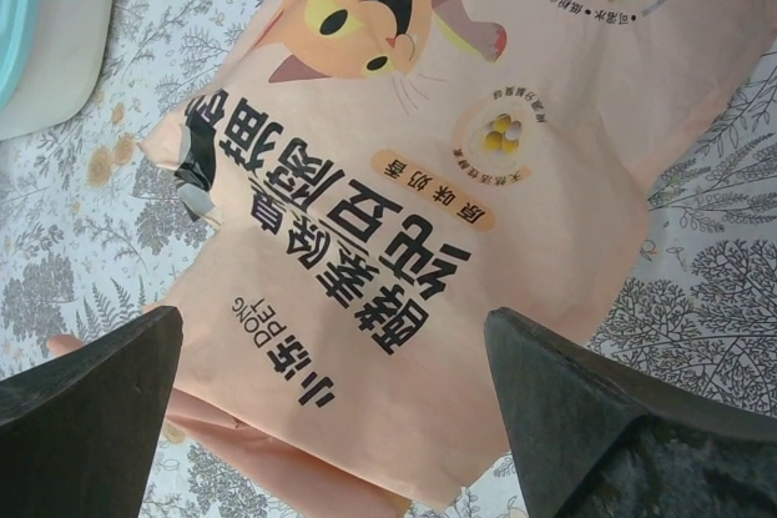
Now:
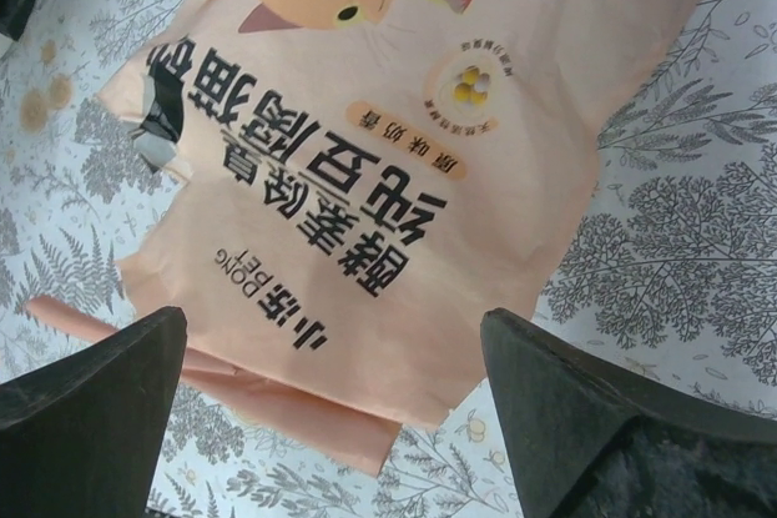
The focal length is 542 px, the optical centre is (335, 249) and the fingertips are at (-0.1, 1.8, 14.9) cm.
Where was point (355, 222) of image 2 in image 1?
[375, 274]
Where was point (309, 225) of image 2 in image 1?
[329, 276]
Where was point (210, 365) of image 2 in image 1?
[212, 416]
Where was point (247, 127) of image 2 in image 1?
[271, 174]
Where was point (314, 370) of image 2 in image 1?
[318, 429]
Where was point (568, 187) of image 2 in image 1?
[608, 242]
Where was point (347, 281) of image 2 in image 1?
[362, 336]
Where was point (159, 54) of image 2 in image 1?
[196, 104]
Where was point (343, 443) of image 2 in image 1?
[343, 516]
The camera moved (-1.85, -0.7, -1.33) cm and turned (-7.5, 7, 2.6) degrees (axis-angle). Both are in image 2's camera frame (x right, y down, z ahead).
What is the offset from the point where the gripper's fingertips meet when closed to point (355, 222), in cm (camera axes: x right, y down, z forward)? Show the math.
Same point in image 1: (375, 274)
Lens distortion: small
Corrected for the turn = (375, 274) rotated by (7.5, -7, -2.6) degrees = (308, 203)
Disparity in x = 308 - 355 = -47 px
Pixels from centre = 308 - 335 = -27 px
Depth = (focal length * move right - pixels from centre * move ahead) / disparity = (542 * (-1.85) - (-27) * (-1.33)) / (-47) = (-1002.7 - 35.91) / (-47) = -1038.61 / (-47) = 22.1 cm
Right of the camera = (x - centre x) * depth / focal length = (355 - 335) * 22.1 / 542 = 0.8 cm
Down from the camera = (y - centre y) * depth / focal length = (222 - 249) * 22.1 / 542 = -1.1 cm
From the fingertips = (right, down, depth) - fingertips = (0.8, -1.1, 22.1) - (-0.1, 1.8, 14.9) = (0.9, -2.9, 7.2) cm
Between the fingers? no
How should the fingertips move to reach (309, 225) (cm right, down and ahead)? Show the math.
Same point in image 1: (329, 276)
Lens distortion: small
Corrected for the turn = (329, 276) rotated by (7.5, -7, -2.6) degrees = (262, 207)
Disparity in x = 262 - 309 = -47 px
Pixels from centre = 262 - 335 = -73 px
Depth = (focal length * move right - pixels from centre * move ahead) / disparity = (542 * (-1.85) - (-73) * (-1.33)) / (-47) = (-1002.7 - 97.09) / (-47) = -1099.79 / (-47) = 23.4 cm
Right of the camera = (x - centre x) * depth / focal length = (309 - 335) * 23.4 / 542 = -1.1 cm
Down from the camera = (y - centre y) * depth / focal length = (225 - 249) * 23.4 / 542 = -1.0 cm
From the fingertips = (right, down, depth) - fingertips = (-1.1, -1.0, 23.4) - (-0.1, 1.8, 14.9) = (-1.0, -2.8, 8.5) cm
Between the fingers? no
